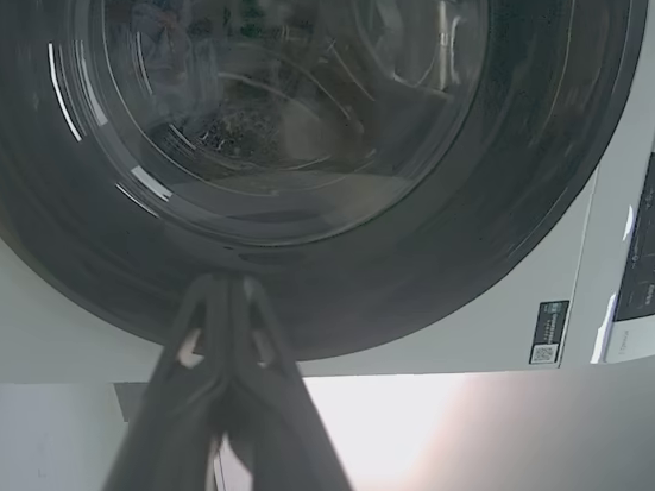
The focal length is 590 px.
### Check if the point at [119, 300] is closer to camera than the point at [13, 409].
yes

### Check if the point at [224, 257] is closer to camera than the point at [43, 422].
yes

### So how far away from us is the point at [554, 219] in this picture, in cm? Tell me briefly.
The point at [554, 219] sits about 45.6 centimetres away.

